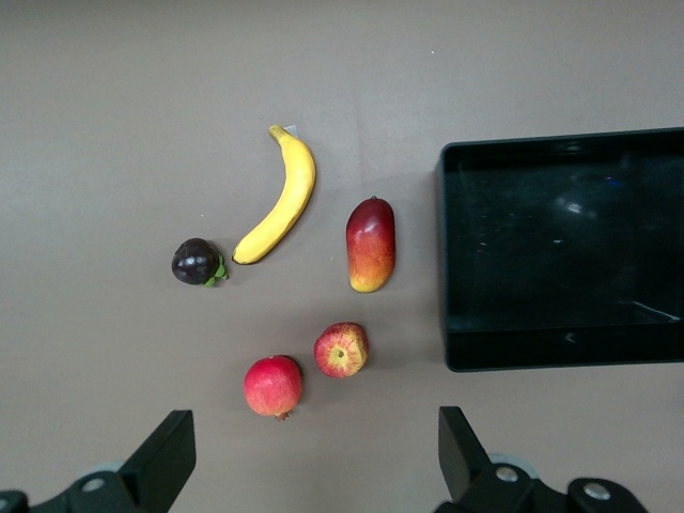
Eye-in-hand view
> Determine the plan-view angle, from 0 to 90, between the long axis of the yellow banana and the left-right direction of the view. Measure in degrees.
73
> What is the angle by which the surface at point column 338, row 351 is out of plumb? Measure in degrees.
85
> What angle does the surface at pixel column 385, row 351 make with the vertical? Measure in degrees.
90
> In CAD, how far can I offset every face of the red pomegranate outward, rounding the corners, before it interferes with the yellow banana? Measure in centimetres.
12.7
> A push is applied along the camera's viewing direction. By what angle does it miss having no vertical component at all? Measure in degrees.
82
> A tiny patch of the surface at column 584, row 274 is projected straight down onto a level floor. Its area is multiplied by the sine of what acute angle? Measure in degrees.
89
